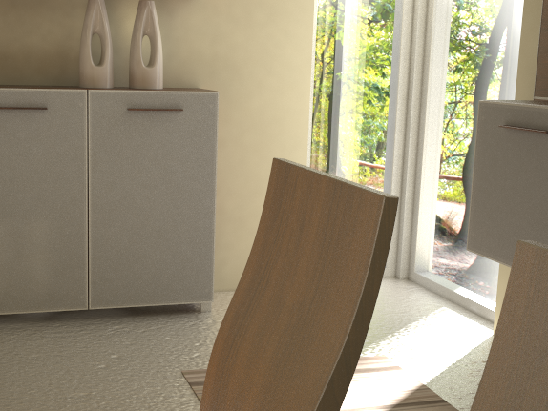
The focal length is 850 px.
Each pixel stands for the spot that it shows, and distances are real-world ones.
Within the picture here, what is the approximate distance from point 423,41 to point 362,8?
37 centimetres

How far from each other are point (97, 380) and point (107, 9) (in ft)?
5.73

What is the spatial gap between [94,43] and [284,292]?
2991 mm

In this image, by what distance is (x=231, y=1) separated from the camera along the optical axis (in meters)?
4.04

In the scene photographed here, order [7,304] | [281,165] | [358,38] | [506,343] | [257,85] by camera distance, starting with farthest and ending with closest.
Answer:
[358,38] > [257,85] > [7,304] > [281,165] > [506,343]

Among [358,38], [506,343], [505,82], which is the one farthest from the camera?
[358,38]

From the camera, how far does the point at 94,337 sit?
138 inches

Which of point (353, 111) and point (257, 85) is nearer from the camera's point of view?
point (257, 85)

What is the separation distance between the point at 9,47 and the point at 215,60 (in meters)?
0.96

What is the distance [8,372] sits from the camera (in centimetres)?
306

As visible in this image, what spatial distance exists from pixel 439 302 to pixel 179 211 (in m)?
1.41

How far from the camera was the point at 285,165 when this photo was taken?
119 centimetres

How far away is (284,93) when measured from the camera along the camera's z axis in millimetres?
4210

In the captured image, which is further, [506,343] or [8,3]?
[8,3]

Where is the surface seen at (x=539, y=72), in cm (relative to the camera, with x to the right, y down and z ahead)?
(104, -52, 339)

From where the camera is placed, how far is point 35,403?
2.79 meters

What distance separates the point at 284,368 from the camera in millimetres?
1032

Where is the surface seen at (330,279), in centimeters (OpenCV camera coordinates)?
(7, 9, 100)

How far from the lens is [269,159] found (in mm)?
4240

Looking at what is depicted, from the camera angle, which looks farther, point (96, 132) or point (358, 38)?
point (358, 38)

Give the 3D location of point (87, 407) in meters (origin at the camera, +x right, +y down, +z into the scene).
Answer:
(-0.62, 0.68, 2.79)

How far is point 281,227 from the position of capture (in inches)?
46.2

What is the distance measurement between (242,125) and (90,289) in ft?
3.65
